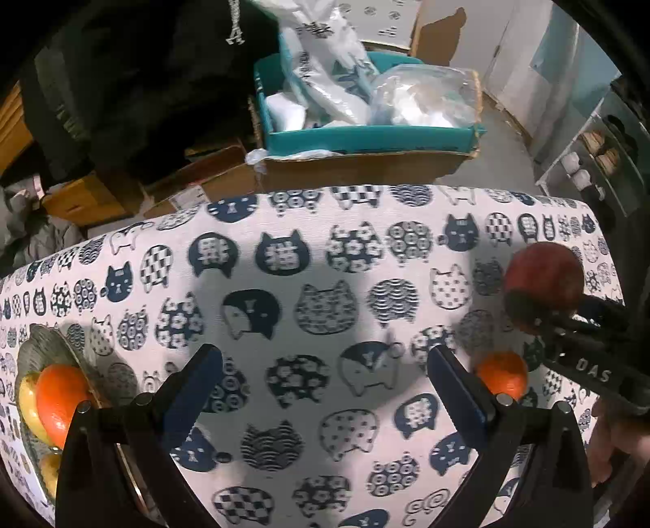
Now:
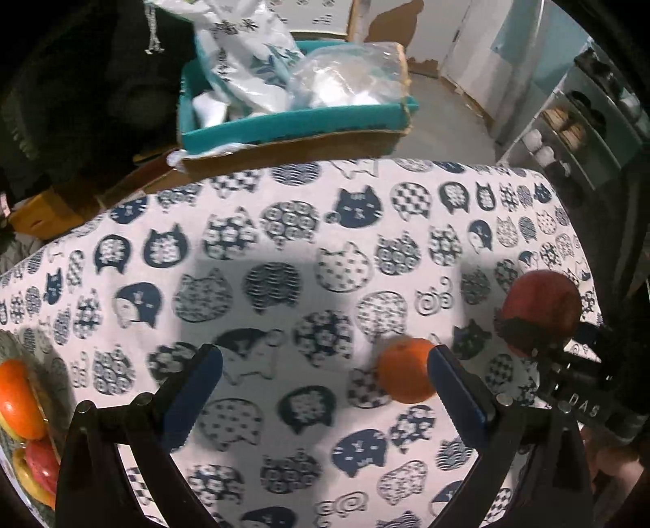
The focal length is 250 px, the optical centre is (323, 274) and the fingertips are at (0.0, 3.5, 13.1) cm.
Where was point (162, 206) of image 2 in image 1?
[276, 209]
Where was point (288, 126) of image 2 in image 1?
[373, 140]
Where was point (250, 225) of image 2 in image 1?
[376, 241]
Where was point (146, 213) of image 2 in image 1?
[256, 214]
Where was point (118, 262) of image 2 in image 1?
[222, 264]
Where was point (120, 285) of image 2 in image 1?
[227, 291]
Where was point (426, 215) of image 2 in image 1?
[508, 243]
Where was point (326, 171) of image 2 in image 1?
[435, 195]
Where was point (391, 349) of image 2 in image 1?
[481, 361]
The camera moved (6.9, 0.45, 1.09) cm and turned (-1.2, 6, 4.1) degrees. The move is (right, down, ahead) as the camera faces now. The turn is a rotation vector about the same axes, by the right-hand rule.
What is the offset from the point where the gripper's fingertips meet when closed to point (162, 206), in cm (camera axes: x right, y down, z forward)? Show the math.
In image 1: (276, 209)
Lens distortion: too large to triangulate
Estimated depth ~ 15.9 cm
Right of the camera ~ -12.5 cm
Down from the camera ~ -5.2 cm
From the fingertips = (right, down, depth) - fingertips = (-12.5, -5.2, 15.9) - (0.0, 3.5, 13.1) = (-12.5, -8.7, 2.8) cm
Between the fingers? no
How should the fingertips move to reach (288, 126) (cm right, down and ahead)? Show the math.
In image 1: (373, 140)
Lens distortion: too large to triangulate
Estimated depth ~ 27.4 cm
Right of the camera ~ -4.4 cm
Down from the camera ~ -18.6 cm
From the fingertips = (right, down, depth) - fingertips = (-4.4, -18.6, 27.4) - (0.0, 3.5, 13.1) = (-4.4, -22.1, 14.3) cm
Between the fingers? no
